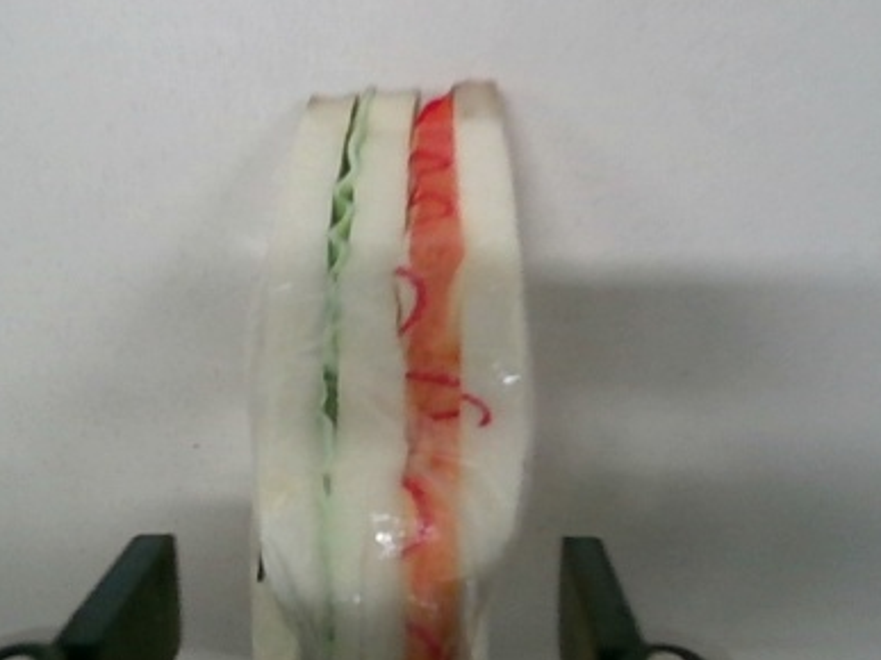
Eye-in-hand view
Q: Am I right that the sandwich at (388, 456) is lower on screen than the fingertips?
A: no
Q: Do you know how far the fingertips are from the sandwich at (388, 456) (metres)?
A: 0.027
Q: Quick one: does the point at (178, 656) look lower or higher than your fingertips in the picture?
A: lower
